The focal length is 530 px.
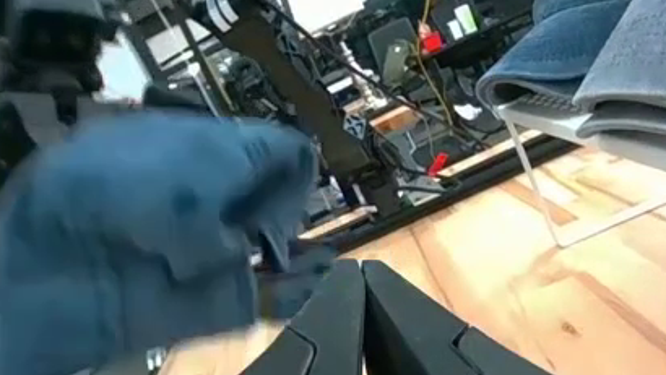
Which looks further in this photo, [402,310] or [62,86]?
[62,86]

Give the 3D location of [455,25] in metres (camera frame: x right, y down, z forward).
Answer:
(0.835, -1.108, 3.684)

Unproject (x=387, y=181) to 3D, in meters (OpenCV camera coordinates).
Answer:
(0.080, -0.009, 0.792)

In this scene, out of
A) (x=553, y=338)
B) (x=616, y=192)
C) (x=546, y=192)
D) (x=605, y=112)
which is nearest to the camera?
(x=605, y=112)

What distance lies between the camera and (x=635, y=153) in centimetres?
27.9

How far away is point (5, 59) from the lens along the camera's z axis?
296 mm

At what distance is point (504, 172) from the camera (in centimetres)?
80.4

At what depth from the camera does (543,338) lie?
43.3 centimetres

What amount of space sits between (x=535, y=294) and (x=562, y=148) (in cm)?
37.6

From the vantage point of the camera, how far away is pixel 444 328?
75 mm

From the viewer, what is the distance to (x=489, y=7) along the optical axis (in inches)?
145.31

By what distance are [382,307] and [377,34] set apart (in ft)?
12.26

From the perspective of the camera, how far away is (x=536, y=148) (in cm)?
81.4

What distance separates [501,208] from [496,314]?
24.5 cm

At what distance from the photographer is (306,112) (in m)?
0.71

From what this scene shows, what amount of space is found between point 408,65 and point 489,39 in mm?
610

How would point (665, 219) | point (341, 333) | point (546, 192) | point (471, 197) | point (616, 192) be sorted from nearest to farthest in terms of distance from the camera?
point (341, 333), point (665, 219), point (616, 192), point (546, 192), point (471, 197)

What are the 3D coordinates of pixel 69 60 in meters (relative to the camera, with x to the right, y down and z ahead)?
(-0.157, -0.075, 0.313)

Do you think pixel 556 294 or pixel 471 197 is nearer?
pixel 556 294

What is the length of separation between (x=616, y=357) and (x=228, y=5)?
1.749 ft

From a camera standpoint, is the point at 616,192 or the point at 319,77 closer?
the point at 616,192

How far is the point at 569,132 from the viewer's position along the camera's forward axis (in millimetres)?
382

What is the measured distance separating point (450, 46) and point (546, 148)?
307.3 cm
